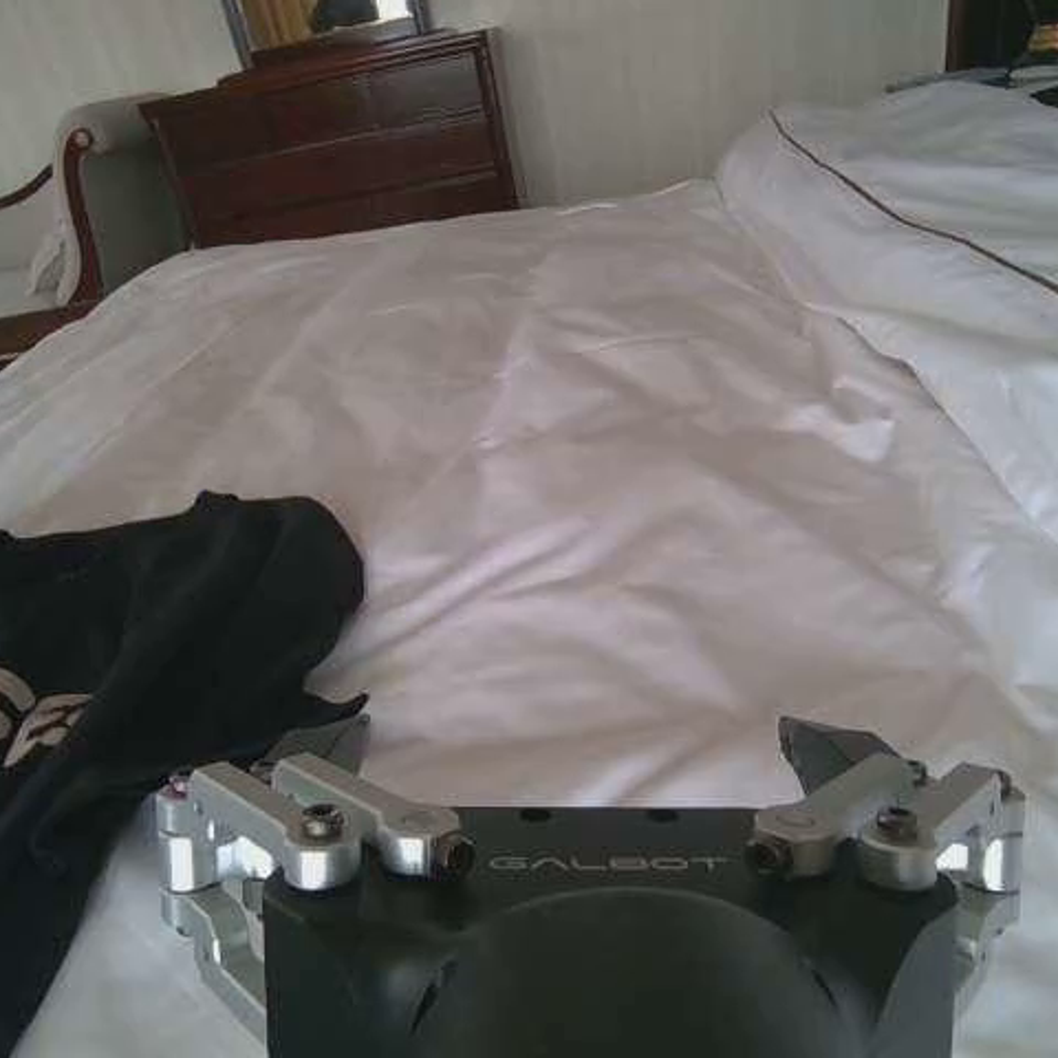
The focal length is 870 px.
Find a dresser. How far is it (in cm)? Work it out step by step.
Pixel: (333, 137)
Edges: (165, 163), (501, 114)
Apparent size = √((501 − 165)² + (163 − 114)²) = 340 px
True size ≈ 113.7 cm
Distance = focal length × true size / apparent size = 870 × 113.7 / 340 = 290.9 cm
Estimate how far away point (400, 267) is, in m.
1.18
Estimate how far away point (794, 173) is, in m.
1.02
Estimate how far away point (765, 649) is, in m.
0.44
